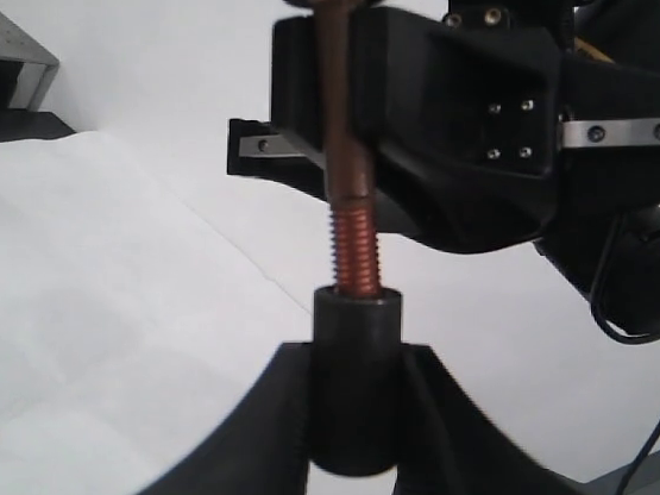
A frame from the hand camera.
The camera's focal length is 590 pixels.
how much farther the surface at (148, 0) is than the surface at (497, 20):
58.0 cm
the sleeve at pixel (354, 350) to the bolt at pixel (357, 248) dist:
1.8 cm
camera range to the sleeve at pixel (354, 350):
10.4 cm
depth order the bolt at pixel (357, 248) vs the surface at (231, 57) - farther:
the surface at (231, 57)
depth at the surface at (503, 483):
7.0 cm
